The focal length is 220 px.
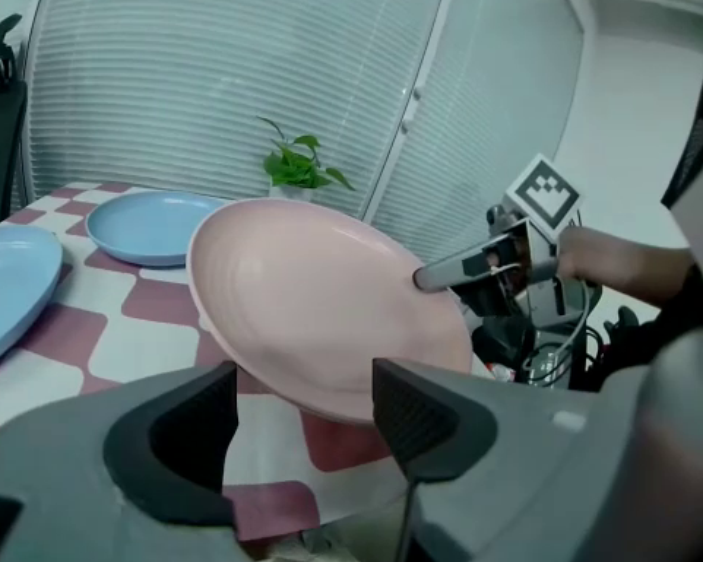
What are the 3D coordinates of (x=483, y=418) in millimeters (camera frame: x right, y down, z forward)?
(32, 33, 47)

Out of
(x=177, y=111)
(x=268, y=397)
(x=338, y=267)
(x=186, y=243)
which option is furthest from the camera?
(x=177, y=111)

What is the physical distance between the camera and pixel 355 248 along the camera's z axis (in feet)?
0.80

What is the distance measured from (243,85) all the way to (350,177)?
0.38 metres

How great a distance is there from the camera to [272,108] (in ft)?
1.36

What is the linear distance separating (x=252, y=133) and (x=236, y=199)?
0.18 meters

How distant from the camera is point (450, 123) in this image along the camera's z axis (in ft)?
2.02

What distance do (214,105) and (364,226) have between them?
1.599ft

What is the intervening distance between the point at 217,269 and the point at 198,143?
47.6 cm

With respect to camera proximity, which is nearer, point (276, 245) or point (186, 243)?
point (276, 245)

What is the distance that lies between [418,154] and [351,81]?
30.9cm

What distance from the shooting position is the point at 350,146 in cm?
55.4

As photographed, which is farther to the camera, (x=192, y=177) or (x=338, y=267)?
(x=192, y=177)

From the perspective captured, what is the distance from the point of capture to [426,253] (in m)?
0.94

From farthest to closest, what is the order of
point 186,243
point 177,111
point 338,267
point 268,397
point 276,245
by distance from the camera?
point 177,111 → point 186,243 → point 338,267 → point 276,245 → point 268,397

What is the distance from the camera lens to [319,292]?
0.21m

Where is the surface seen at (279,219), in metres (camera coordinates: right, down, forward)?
(-0.080, -0.070, 0.234)

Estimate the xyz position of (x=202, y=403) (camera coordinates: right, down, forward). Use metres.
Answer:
(-0.046, 0.042, 0.058)

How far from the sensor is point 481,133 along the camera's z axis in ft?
2.26

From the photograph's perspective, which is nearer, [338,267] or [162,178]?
[338,267]

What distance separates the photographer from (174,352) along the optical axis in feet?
0.51

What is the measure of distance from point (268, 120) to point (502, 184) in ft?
3.37

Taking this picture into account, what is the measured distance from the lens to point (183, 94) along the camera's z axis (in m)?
0.30
